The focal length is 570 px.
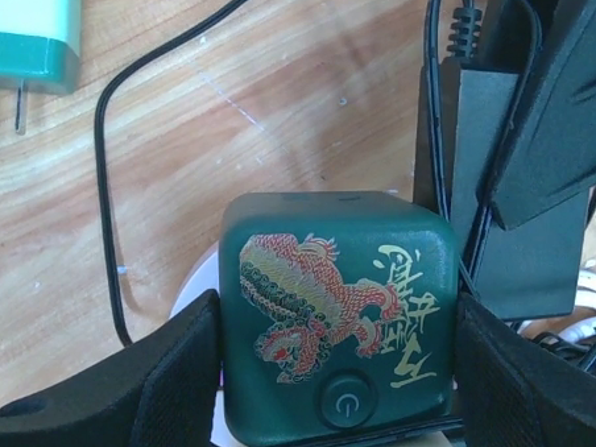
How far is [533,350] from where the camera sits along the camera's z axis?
0.322 feet

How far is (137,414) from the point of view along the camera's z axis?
0.257 ft

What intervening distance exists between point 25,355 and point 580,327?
220mm

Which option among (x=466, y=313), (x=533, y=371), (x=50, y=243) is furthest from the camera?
(x=50, y=243)

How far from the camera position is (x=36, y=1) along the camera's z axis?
0.180m

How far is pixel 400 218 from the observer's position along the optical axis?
5.27 inches

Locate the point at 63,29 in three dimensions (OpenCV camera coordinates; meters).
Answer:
(-0.072, -0.060, 0.183)

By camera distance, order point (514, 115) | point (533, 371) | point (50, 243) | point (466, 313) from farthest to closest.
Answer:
1. point (50, 243)
2. point (514, 115)
3. point (466, 313)
4. point (533, 371)

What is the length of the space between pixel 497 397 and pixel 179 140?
153 millimetres

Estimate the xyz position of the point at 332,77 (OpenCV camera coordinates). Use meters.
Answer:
(0.014, -0.056, 0.220)

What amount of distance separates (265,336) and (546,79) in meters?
0.092

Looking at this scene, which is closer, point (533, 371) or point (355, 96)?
point (533, 371)

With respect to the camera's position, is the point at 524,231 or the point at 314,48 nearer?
the point at 524,231

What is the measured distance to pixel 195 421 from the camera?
0.107m

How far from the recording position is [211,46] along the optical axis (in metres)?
0.213

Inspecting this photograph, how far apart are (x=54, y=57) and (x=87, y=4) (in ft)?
0.118

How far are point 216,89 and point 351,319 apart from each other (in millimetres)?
119

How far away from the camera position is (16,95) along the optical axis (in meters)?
0.204

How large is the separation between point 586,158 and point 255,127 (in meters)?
0.119

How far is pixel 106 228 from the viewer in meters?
0.209

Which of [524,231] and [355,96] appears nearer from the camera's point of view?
[524,231]

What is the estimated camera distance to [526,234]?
152 millimetres

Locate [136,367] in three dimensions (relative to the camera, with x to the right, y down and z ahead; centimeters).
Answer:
(-2.6, 2.3, 9.5)
